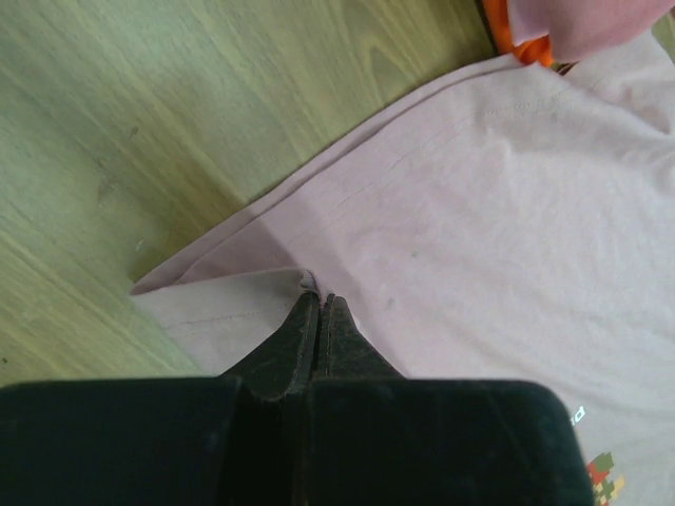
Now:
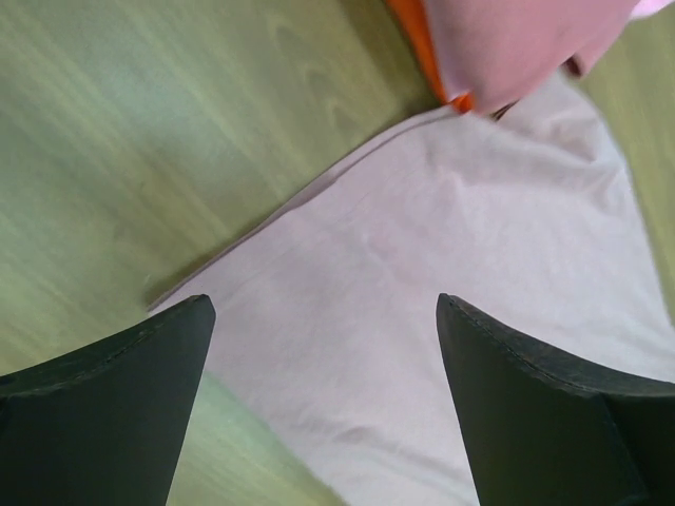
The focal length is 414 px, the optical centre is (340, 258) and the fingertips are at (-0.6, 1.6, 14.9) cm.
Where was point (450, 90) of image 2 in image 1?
[518, 32]
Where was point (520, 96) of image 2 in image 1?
[611, 44]
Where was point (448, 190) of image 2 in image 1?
[495, 158]
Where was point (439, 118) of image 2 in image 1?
[497, 69]
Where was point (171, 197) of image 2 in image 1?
[169, 148]
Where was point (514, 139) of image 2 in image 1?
[583, 101]
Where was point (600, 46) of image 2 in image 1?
out of view
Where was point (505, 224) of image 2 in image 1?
[554, 200]
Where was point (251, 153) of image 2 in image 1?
[268, 98]
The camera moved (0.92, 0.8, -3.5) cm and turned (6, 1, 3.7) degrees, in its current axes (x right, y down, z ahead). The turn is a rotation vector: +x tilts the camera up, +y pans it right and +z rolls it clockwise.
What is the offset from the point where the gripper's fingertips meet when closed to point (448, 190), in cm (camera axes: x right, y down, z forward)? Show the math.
Same point in image 1: (495, 158)
Lens distortion: small
Corrected for the turn = (495, 158) rotated by (-6, -1, -3.7) degrees = (479, 194)
Parallax in x = 479 - 448 = 31 px
Pixels from centre = 479 - 340 = 139 px
Depth = (focal length * move right - pixels from centre * move ahead) / parallax = (414 * 0.92 - 139 * (-3.5)) / 31 = (380.88 - (-486.5)) / 31 = 867.38 / 31 = 28.0 cm
Right of the camera = (x - centre x) * depth / focal length = (448 - 340) * 28.0 / 414 = 7.3 cm
Down from the camera = (y - centre y) * depth / focal length = (190 - 258) * 28.0 / 414 = -4.6 cm
Offset = (right, down, depth) - fingertips = (7.3, -4.6, 28.0) - (-0.6, 1.6, 14.9) = (7.9, -6.2, 13.1) cm
Would closing now pinch that exact spot? no
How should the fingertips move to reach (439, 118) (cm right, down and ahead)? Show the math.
Same point in image 1: (497, 69)
Lens distortion: small
Corrected for the turn = (497, 69) rotated by (-6, -1, -3.7) degrees = (472, 111)
Parallax in x = 472 - 439 = 33 px
Pixels from centre = 472 - 340 = 132 px
Depth = (focal length * move right - pixels from centre * move ahead) / parallax = (414 * 0.92 - 132 * (-3.5)) / 33 = (380.88 - (-462)) / 33 = 842.88 / 33 = 25.5 cm
Right of the camera = (x - centre x) * depth / focal length = (439 - 340) * 25.5 / 414 = 6.1 cm
Down from the camera = (y - centre y) * depth / focal length = (118 - 258) * 25.5 / 414 = -8.6 cm
Offset = (right, down, depth) - fingertips = (6.1, -8.6, 25.5) - (-0.6, 1.6, 14.9) = (6.7, -10.2, 10.6) cm
Would closing now pinch that exact spot? no
